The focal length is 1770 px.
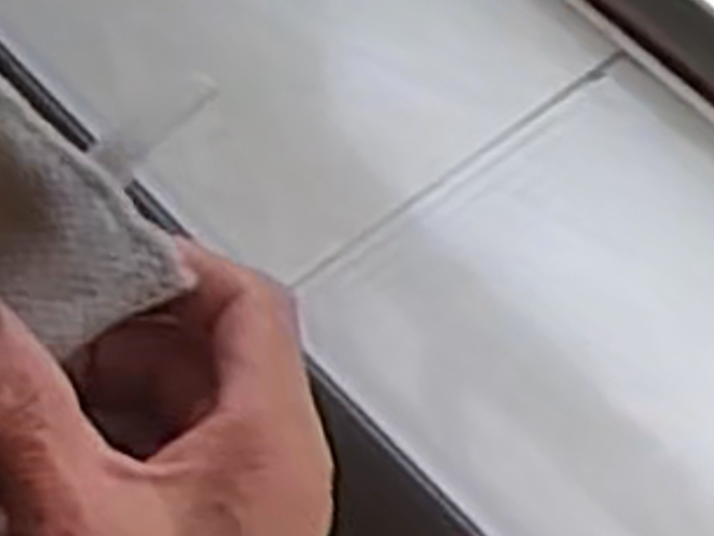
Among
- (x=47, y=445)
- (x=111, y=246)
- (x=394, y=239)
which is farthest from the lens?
(x=394, y=239)

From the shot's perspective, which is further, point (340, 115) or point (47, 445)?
point (340, 115)

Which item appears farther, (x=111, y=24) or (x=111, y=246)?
(x=111, y=24)

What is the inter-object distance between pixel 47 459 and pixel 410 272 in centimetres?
21.5

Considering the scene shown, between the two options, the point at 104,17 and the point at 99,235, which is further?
the point at 104,17

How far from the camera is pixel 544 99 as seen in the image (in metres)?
0.589

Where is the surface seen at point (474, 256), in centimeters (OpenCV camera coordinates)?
(3.7, -0.4, 56.3)

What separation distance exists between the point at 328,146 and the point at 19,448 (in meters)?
0.264

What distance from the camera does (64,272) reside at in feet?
1.340

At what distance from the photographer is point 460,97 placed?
593 mm

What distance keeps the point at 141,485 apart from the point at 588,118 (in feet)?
0.833

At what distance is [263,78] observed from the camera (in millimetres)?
605

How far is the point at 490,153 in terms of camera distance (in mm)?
573

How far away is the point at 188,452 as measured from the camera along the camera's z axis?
381 millimetres

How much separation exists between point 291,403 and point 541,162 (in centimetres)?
20.3

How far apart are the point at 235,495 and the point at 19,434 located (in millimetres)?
46

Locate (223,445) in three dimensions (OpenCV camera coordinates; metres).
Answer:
(-0.028, 0.038, 0.382)

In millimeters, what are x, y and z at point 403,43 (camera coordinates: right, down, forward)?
(16, -76, 599)

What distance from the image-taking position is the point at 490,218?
564 millimetres

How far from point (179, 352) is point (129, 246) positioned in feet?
0.119

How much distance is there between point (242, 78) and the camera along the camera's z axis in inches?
23.92

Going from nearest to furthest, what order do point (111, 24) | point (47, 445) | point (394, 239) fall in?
point (47, 445) < point (394, 239) < point (111, 24)

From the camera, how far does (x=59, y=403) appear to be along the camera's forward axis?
37.4 cm
